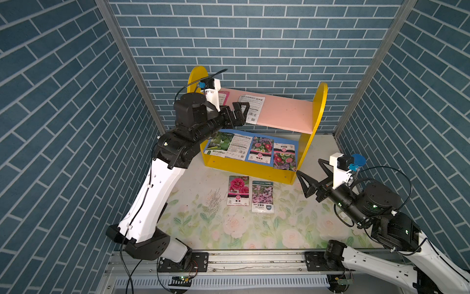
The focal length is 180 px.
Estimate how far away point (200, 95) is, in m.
0.420
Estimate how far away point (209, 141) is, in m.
0.994
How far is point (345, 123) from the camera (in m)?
1.185
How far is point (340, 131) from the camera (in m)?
1.234
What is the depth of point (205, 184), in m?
0.998
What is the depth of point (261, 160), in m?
0.921
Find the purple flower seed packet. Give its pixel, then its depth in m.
(262, 191), 0.953 m
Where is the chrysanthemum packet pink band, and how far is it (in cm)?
(261, 149), 96.3 cm
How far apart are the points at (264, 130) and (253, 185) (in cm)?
45.2
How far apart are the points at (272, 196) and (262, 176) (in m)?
0.128
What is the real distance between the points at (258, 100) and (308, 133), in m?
0.261
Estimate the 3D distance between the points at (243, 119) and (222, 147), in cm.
47.5
